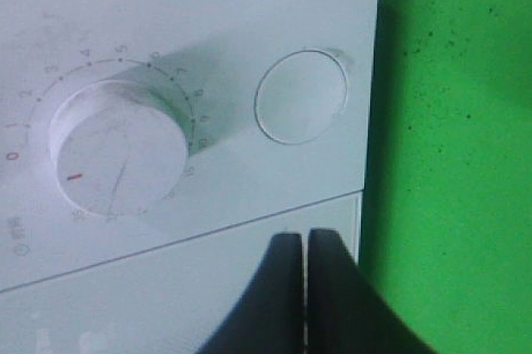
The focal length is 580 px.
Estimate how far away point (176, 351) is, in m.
0.23
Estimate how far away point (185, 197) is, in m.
0.19
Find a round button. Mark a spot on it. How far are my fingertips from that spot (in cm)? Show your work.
Where the fingertips would meet: pixel (293, 273), depth ~ 12.0 cm
Round button: pixel (301, 96), depth ~ 19.6 cm
Ahead = object depth - fingertip depth = 19.6 - 12.0 = 7.6 cm
Right of the fingertips ~ 0.3 cm
Down from the fingertips ~ -4.0 cm
Total distance = sqrt(ahead**2 + right**2 + down**2) = sqrt(7.6**2 + 0.3**2 + (-4.0)**2) = 8.6 cm
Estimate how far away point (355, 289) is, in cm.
9.4
